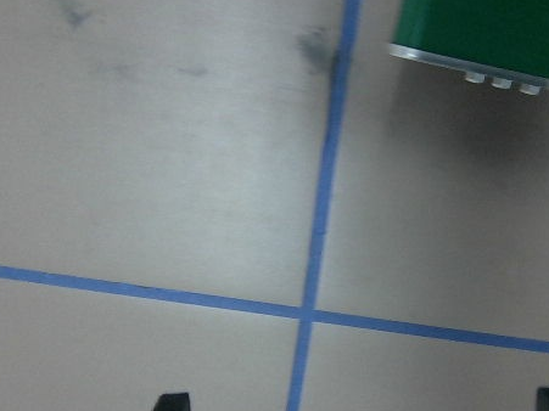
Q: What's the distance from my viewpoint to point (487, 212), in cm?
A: 37 cm.
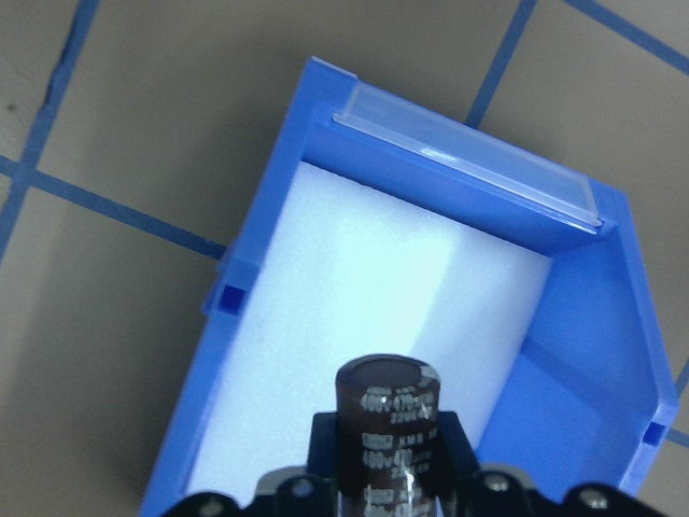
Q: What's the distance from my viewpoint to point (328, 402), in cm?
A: 33 cm.
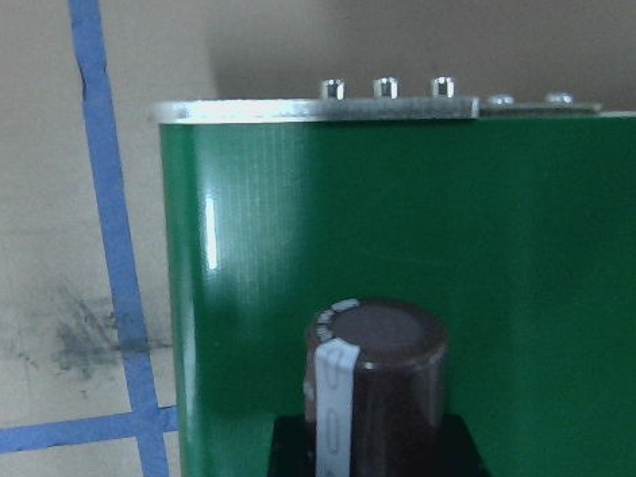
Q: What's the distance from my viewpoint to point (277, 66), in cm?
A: 22 cm.
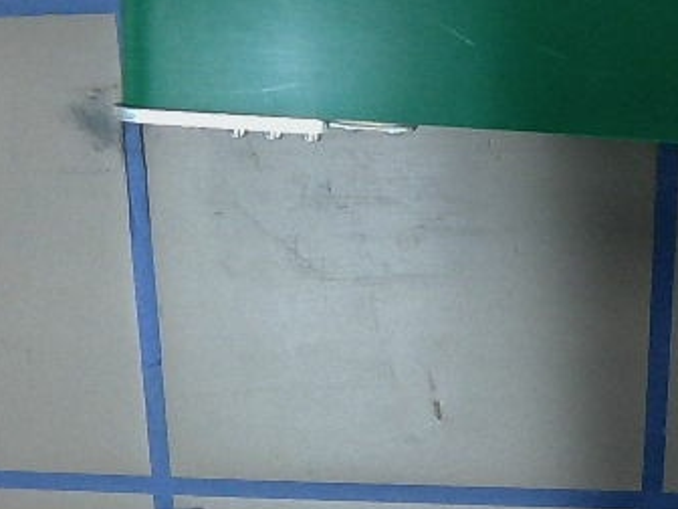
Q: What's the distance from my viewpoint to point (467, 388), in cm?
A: 45 cm.
